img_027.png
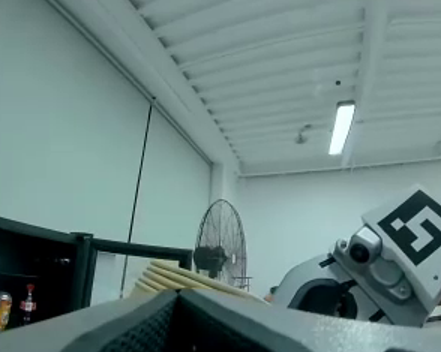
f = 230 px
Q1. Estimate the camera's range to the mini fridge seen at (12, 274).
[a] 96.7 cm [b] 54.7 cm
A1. [b] 54.7 cm

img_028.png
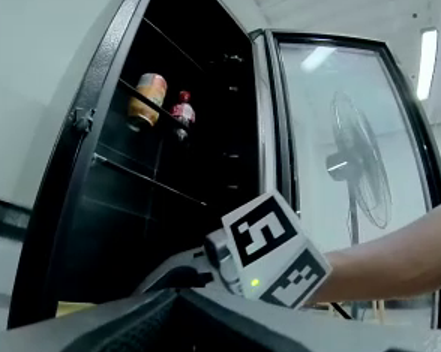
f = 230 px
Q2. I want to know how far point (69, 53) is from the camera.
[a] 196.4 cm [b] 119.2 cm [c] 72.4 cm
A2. [c] 72.4 cm

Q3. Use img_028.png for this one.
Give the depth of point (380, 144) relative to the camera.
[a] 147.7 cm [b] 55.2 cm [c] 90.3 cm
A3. [b] 55.2 cm

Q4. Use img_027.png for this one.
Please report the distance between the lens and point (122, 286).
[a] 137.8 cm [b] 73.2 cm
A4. [b] 73.2 cm

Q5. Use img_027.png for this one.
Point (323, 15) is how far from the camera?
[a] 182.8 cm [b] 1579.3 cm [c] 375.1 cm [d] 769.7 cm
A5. [a] 182.8 cm

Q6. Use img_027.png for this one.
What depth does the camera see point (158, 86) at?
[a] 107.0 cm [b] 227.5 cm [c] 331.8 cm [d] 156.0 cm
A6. [b] 227.5 cm

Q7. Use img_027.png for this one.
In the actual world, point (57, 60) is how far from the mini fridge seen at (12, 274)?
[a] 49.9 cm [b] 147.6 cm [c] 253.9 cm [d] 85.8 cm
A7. [b] 147.6 cm

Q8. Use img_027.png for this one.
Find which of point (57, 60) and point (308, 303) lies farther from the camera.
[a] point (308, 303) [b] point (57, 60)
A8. [b] point (57, 60)

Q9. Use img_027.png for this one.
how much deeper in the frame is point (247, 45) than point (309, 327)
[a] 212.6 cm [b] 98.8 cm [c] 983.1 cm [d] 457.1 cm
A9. [a] 212.6 cm

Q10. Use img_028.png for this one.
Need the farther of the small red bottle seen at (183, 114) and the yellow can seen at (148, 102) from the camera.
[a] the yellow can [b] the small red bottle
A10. [b] the small red bottle

